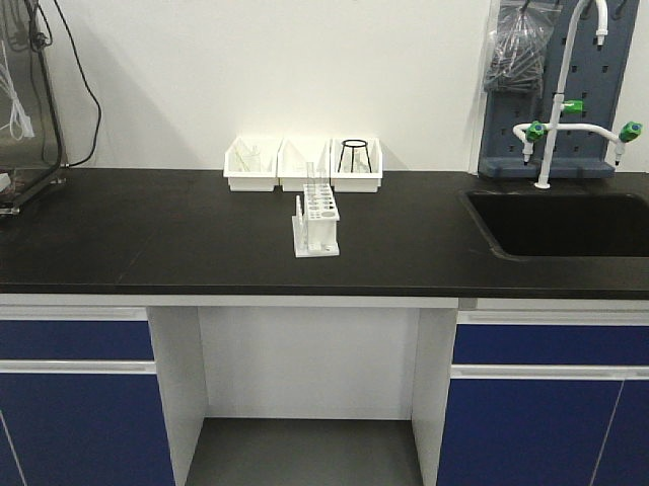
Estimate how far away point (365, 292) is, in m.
1.044
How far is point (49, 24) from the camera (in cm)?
152.6
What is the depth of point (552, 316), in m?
1.082
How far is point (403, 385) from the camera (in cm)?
161.1
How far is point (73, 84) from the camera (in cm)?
161.1
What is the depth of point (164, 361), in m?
1.196
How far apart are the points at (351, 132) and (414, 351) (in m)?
0.733
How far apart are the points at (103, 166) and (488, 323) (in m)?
1.360
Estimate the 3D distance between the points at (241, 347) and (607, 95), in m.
1.370
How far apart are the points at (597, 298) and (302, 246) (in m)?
0.644
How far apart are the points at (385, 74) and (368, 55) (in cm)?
8.3
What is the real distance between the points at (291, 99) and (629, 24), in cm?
101.2
